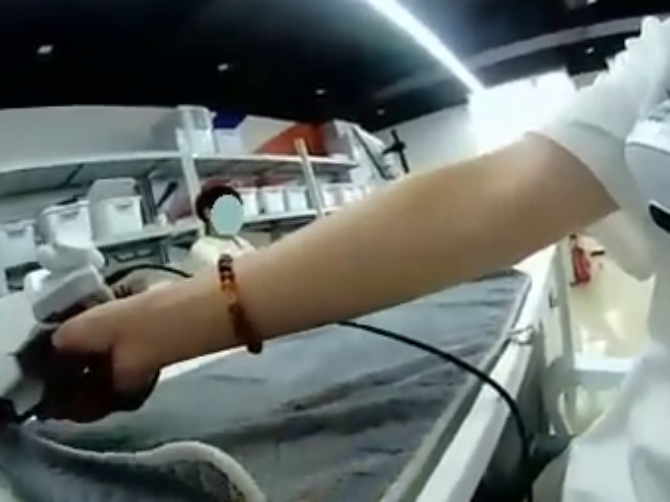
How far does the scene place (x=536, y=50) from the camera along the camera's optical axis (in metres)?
4.430

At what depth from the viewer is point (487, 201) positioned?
0.254 m

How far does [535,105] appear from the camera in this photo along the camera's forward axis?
534.0 cm

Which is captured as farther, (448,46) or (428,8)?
(448,46)

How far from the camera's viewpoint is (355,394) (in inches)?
10.67

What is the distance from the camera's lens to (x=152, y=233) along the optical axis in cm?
244.1

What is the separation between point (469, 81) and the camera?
5.005 meters

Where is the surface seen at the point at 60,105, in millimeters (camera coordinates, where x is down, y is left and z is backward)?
(-1263, 2064, -2621)

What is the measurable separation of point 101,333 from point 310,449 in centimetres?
17.9

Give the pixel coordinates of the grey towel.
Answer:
(302, 404)

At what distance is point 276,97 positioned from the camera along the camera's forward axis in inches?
175.32

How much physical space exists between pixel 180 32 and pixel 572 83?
5.181 metres

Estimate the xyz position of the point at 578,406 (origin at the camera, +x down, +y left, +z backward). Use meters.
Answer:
(0.185, -0.333, -0.458)

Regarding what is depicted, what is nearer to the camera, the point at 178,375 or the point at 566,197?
the point at 566,197

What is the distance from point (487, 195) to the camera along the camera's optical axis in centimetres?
25.5

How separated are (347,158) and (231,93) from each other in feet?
5.374

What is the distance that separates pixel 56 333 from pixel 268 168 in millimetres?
3848

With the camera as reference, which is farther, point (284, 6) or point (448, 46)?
point (448, 46)
